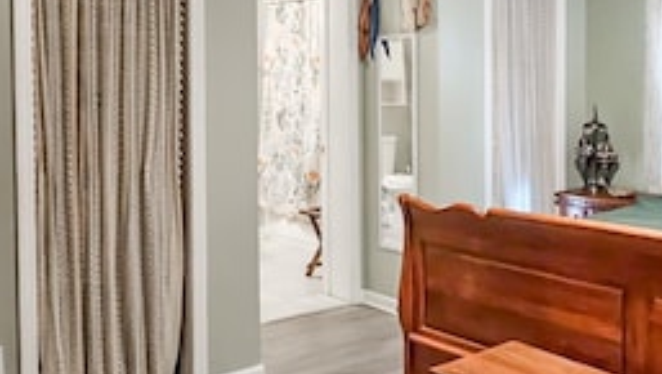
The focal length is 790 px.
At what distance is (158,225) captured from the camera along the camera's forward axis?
11.3ft

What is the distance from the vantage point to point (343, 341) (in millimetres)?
4307

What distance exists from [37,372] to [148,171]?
33.4 inches

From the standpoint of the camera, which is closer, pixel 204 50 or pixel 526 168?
pixel 204 50

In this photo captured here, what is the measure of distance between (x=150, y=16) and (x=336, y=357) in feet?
6.21

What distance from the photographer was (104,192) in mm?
3312

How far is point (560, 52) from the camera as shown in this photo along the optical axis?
493cm

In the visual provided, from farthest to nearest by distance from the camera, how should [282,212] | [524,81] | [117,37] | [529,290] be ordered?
[282,212]
[524,81]
[117,37]
[529,290]

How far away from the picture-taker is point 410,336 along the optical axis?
313cm

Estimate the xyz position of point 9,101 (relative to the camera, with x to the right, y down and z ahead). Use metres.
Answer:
(-1.16, -0.32, 3.02)

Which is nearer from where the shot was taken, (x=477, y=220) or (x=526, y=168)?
(x=477, y=220)

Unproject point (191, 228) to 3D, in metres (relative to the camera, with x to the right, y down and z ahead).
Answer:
(-0.58, 0.16, 3.51)

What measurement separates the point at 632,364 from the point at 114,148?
213 cm

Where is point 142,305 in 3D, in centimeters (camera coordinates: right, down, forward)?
(-76, 48, 347)

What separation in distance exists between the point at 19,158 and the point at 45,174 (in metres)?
0.14

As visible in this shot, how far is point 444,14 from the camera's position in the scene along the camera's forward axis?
433 cm

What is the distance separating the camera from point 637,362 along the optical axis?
2.34 m

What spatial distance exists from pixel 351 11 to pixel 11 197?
2417 mm

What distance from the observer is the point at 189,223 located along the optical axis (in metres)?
3.51

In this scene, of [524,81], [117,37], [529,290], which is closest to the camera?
[529,290]

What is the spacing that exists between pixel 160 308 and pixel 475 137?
6.71 ft

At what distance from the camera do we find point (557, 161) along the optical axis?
5008mm
